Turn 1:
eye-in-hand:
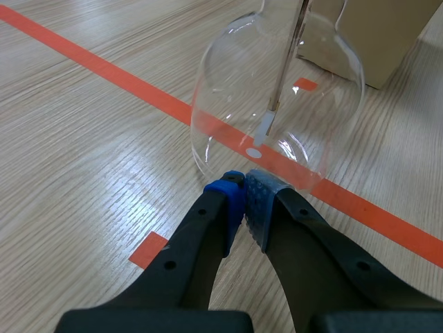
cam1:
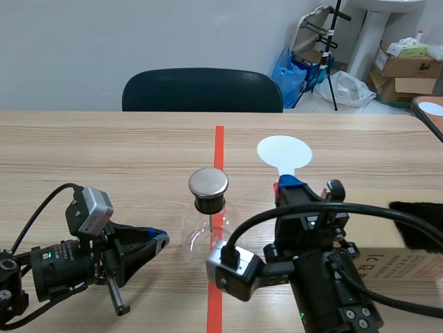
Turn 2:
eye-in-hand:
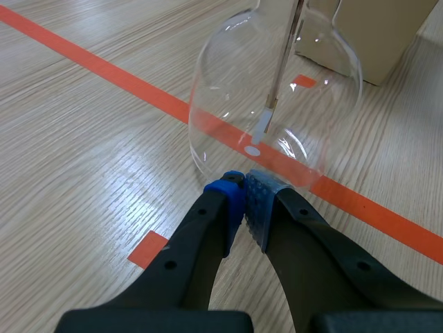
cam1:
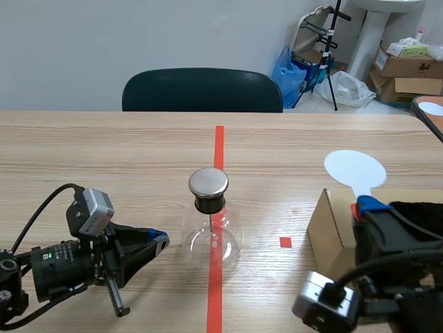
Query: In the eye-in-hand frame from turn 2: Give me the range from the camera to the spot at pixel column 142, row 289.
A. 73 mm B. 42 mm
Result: A
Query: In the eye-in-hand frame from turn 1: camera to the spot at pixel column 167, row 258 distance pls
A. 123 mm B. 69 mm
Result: B
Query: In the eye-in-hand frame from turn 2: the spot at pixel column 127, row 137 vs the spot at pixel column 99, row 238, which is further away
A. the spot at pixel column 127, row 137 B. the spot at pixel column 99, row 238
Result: A
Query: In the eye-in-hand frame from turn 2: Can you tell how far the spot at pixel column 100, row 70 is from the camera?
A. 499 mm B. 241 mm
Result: B
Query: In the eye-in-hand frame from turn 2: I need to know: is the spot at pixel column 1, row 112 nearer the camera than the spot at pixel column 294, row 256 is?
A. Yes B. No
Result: B
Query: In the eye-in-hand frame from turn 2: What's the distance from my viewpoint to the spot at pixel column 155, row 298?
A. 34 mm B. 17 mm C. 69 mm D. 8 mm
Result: C
